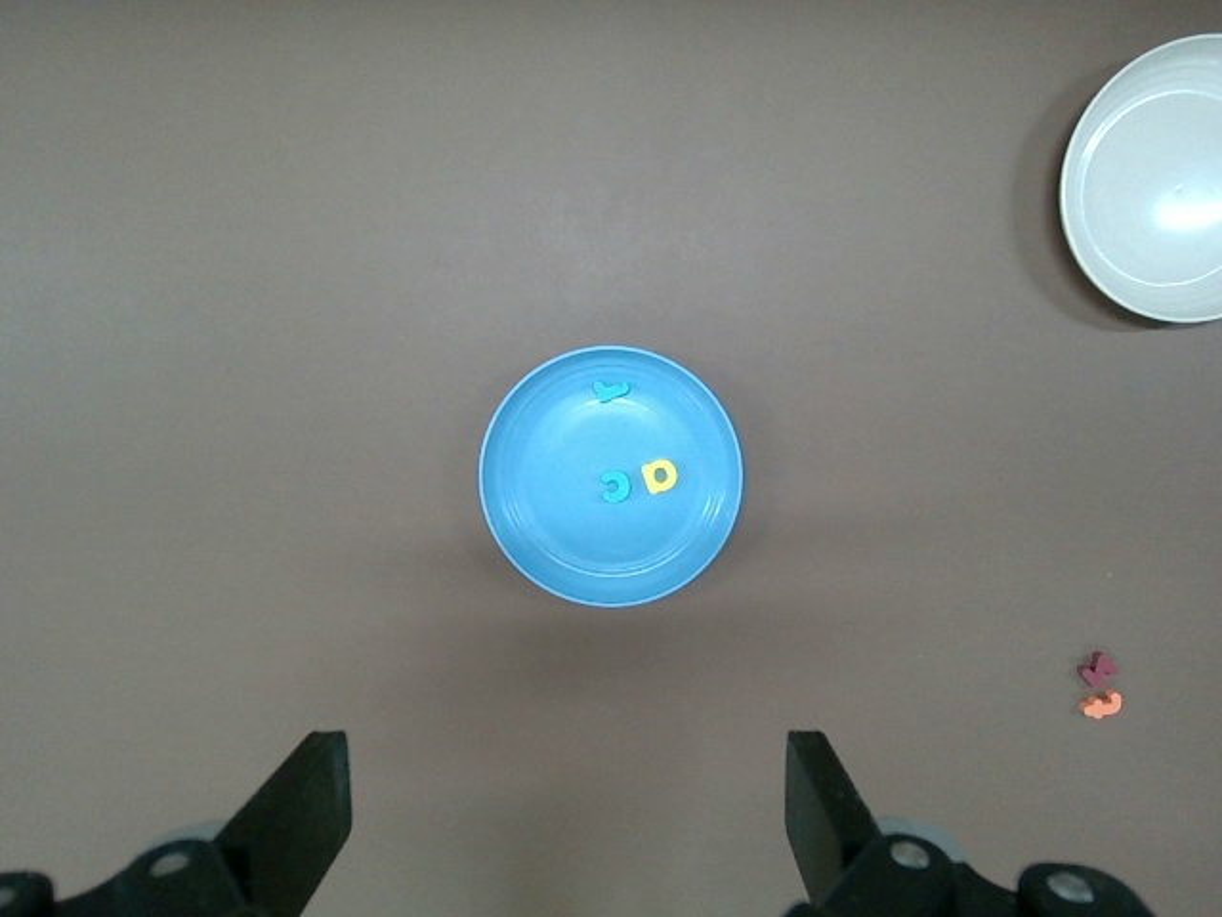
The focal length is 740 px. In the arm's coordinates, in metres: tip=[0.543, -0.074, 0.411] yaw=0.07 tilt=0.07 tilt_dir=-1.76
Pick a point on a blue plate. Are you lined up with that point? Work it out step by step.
Blue plate: at (608, 459)
Where the gripper would land: (613, 463)
Gap right in the picture ≈ -0.004 m
Gap up in the picture ≈ 0.003 m
Picture right, in the arm's axes = (cos(yaw), sin(yaw)) = (cos(0.07), sin(0.07)) = (0.998, 0.070)
Picture up, in the arm's axes = (-sin(yaw), cos(yaw)) = (-0.070, 0.998)
Move = gap right × picture right + gap up × picture up = -0.004 × (0.998, 0.070) + 0.003 × (-0.070, 0.998) = (-0.004, 0.003) m
Goal = tip + move = (0.543, -0.074) + (-0.004, 0.003) = (0.539, -0.071) m
Distance to move = √((-0.004)² + 0.003²) = 0.005 m
Lined up (within 0.02 m)? 0.005 < 0.02, so yes
